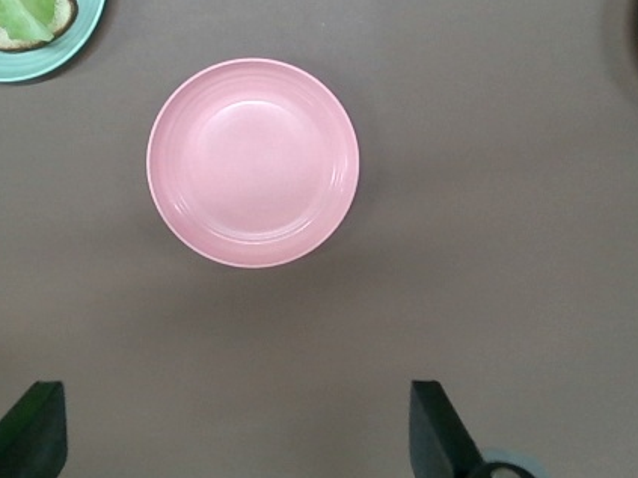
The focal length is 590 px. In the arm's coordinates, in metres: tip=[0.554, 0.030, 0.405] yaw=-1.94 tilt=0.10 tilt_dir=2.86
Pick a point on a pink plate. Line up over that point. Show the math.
Pink plate: pixel (254, 162)
Going straight down, the gripper lands at: (261, 158)
Gap right in the image ≈ -0.007 m
Gap up in the image ≈ -0.004 m
Image right, in the arm's axes = (cos(yaw), sin(yaw)) = (cos(-1.94), sin(-1.94)) = (-0.361, -0.933)
Image up, in the arm's axes = (-sin(yaw), cos(yaw)) = (0.933, -0.361)
Move = gap right × image right + gap up × image up = -0.007 × (-0.361, -0.933) + (-0.004) × (0.933, -0.361) = (-0.001, 0.008) m
Goal = tip + move = (0.554, 0.030) + (-0.001, 0.008) = (0.553, 0.038) m
Length of the move = √((-0.001)² + 0.008²) = 0.008 m
Lined up already (within 0.02 m)? 0.008 < 0.02, so yes
